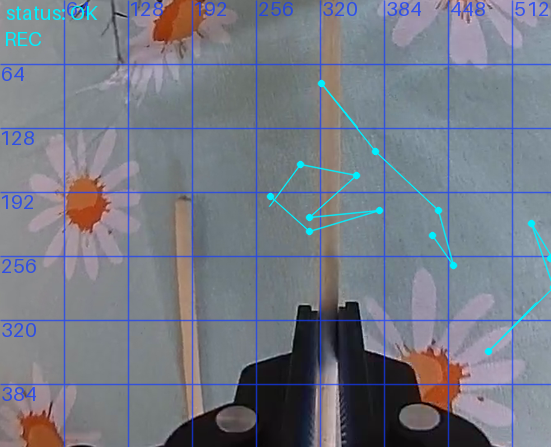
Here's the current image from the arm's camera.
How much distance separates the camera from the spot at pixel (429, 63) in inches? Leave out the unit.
5.8

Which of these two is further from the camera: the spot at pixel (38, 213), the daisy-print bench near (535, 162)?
spot at pixel (38, 213)

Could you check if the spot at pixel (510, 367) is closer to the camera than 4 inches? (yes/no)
no

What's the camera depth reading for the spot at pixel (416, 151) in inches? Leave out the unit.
5.8

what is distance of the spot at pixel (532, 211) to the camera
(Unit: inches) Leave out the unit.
5.4

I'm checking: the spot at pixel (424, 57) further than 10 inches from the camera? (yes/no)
no

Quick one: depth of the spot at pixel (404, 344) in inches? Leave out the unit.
5.8

